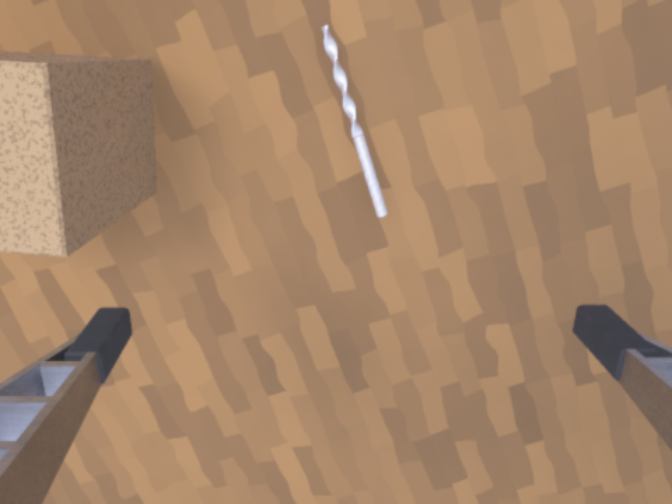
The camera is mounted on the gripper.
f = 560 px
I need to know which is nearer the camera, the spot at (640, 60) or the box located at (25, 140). box located at (25, 140)
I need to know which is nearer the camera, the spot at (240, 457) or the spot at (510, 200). spot at (510, 200)
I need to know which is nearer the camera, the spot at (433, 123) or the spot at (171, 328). spot at (433, 123)
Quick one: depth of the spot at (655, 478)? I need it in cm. 23.0
